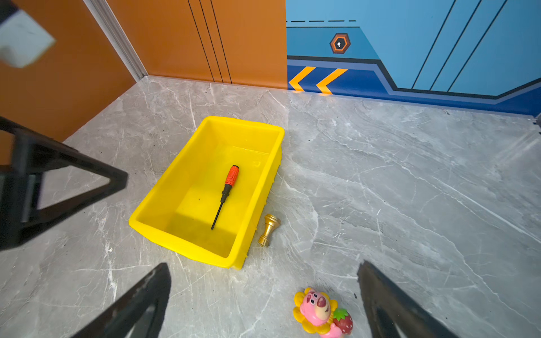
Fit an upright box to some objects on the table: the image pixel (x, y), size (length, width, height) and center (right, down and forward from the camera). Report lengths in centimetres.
1. gold metal object: [272, 222], [4.4, 2.3, 2.7], [-0.4, 9.6, 31.3] cm
2. yellow plastic bin: [177, 215], [24.5, 18.6, 7.6], [-8.9, 2.5, 34.7] cm

